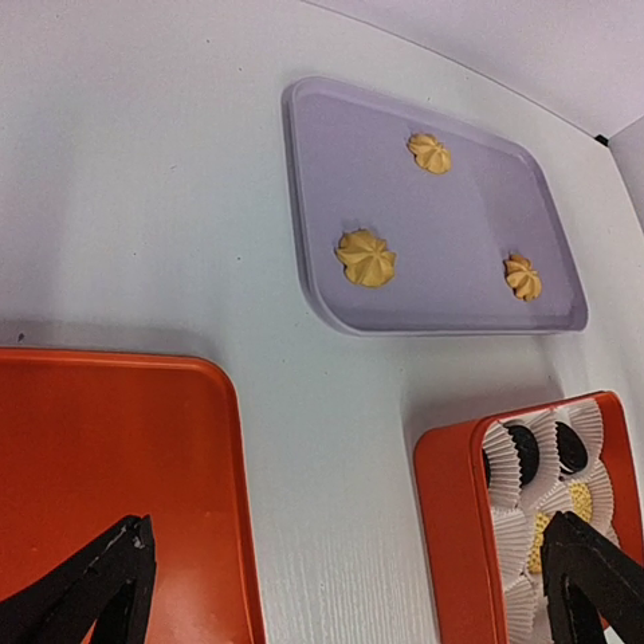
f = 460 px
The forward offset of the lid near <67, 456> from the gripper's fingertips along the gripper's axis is 2.9 inches.
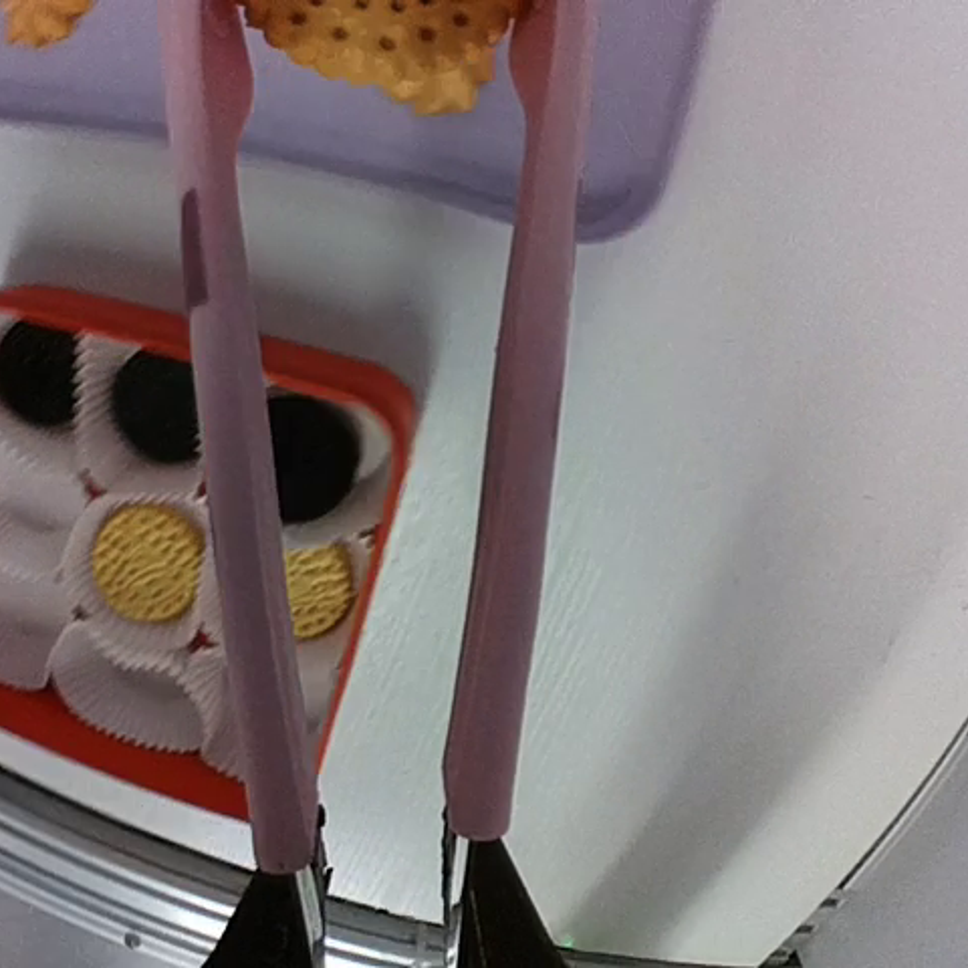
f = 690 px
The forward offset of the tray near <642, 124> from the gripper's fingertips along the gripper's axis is 7.4 inches.
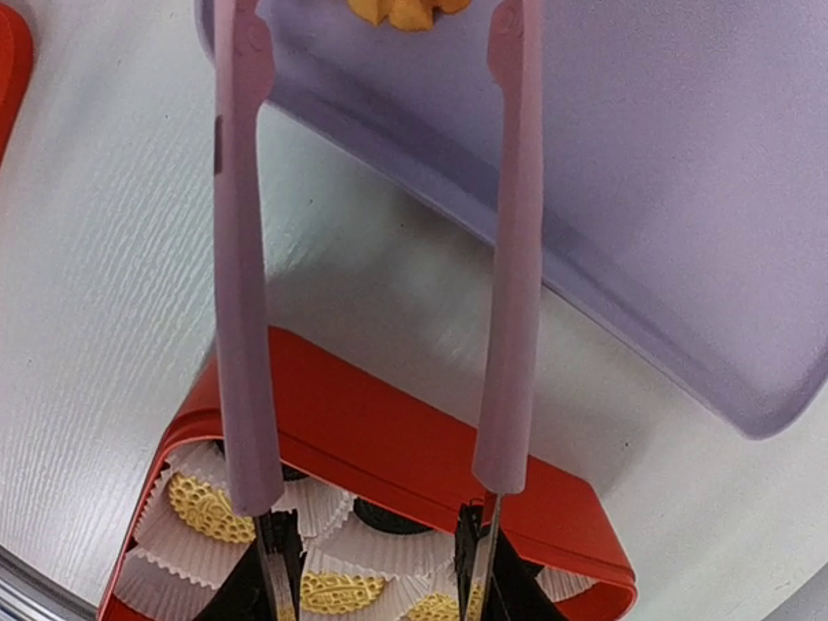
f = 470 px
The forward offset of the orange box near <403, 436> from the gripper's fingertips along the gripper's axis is 1.9 inches.
